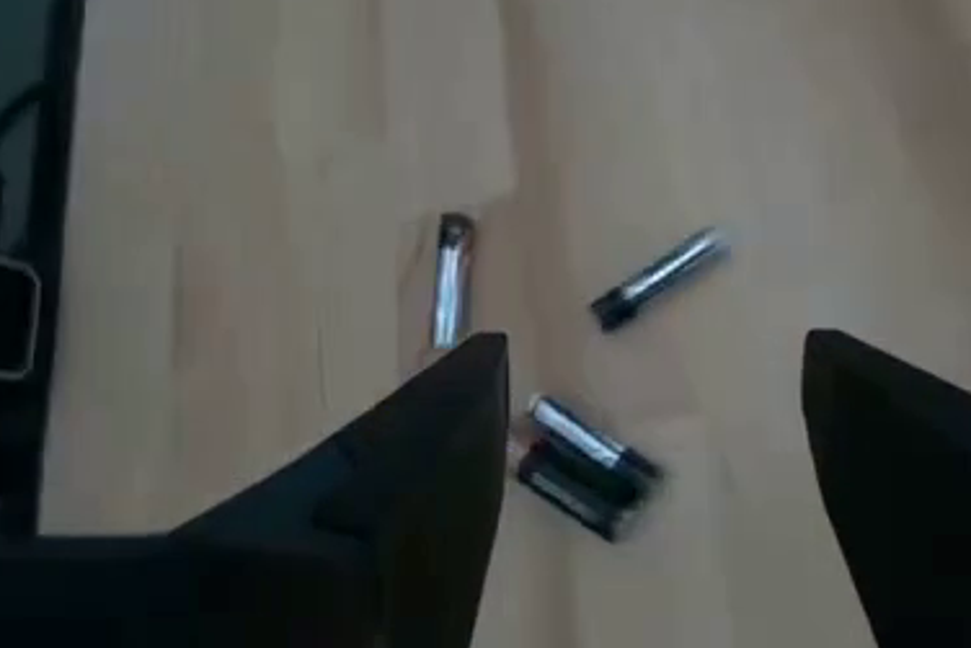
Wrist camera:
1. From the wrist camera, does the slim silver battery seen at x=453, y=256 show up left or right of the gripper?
Left.
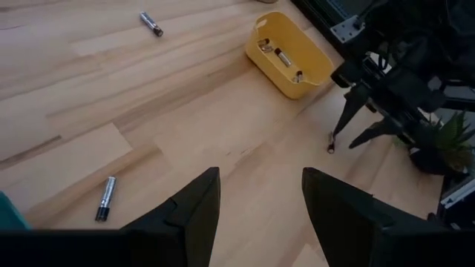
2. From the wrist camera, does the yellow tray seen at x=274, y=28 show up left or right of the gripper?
Right.
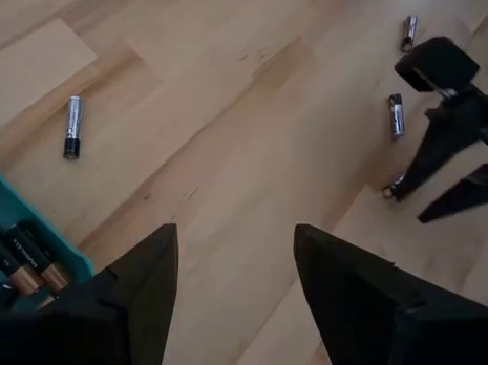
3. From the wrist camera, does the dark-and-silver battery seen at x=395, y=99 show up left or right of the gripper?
Right.
